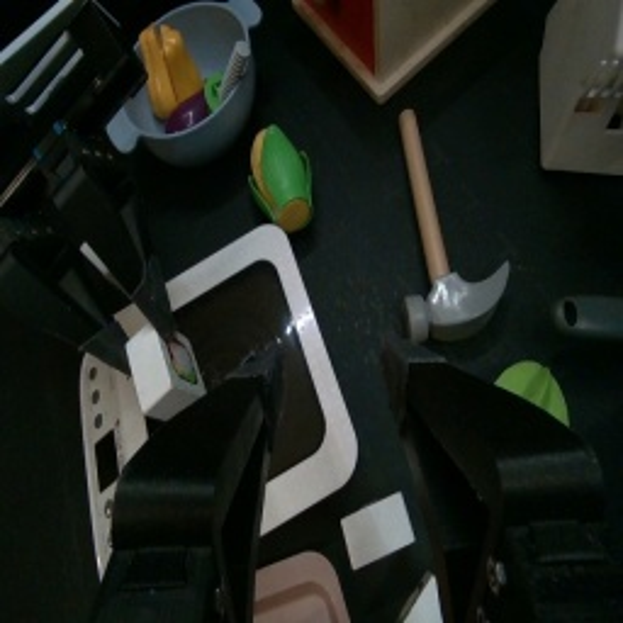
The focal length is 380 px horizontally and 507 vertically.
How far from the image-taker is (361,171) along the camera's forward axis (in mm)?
313

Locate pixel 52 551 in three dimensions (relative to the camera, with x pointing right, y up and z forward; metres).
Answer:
(-0.182, -0.126, 0.264)

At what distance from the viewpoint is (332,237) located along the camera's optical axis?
29.8 centimetres

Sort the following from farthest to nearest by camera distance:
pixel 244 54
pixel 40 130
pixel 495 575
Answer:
1. pixel 244 54
2. pixel 40 130
3. pixel 495 575

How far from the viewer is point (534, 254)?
0.266m

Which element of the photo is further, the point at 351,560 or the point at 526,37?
the point at 526,37

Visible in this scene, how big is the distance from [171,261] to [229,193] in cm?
6.6

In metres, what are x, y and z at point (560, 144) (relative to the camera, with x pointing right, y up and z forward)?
(0.172, 0.086, 0.263)

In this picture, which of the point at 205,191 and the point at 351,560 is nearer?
the point at 351,560

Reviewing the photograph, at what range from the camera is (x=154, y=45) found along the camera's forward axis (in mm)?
313

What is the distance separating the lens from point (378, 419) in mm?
249

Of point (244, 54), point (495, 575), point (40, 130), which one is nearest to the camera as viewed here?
point (495, 575)

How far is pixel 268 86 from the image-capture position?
1.188 feet

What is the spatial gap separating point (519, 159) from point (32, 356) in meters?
0.411

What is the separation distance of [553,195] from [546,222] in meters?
0.019

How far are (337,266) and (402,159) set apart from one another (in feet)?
0.292

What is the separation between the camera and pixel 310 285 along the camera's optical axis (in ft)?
0.944

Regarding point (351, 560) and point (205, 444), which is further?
point (351, 560)

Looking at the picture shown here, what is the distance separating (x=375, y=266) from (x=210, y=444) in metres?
0.226

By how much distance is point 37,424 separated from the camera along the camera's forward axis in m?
0.296

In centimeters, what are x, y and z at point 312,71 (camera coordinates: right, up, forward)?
(-0.1, 16.8, 35.9)

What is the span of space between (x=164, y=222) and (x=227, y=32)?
138 millimetres

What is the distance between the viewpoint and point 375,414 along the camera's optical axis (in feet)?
0.823
